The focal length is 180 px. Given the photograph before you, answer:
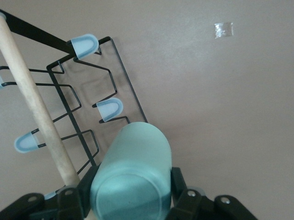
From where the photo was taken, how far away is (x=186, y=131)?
326 mm

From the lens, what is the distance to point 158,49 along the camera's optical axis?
0.311 meters

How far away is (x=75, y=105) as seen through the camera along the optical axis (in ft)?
1.097

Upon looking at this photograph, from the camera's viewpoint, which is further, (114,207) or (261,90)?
(261,90)

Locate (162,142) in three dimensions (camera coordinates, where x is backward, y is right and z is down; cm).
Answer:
(-17.6, 1.5, 3.1)

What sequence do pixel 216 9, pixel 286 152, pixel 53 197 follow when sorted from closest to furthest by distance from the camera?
pixel 53 197 < pixel 216 9 < pixel 286 152

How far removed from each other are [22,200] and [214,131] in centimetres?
29.3

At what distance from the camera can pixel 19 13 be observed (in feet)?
1.054

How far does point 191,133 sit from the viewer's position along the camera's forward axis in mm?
326

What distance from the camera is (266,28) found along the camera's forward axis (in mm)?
293

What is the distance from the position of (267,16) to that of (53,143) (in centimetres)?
36.1

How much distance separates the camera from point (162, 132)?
32.9 cm

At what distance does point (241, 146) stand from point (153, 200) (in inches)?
10.42

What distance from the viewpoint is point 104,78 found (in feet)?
1.064

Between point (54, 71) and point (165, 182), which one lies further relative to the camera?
point (54, 71)

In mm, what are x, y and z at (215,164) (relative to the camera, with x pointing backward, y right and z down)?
(-329, 126, 100)

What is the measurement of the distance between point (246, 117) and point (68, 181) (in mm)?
296

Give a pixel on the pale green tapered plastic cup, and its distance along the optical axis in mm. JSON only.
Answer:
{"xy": [132, 176], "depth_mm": 114}
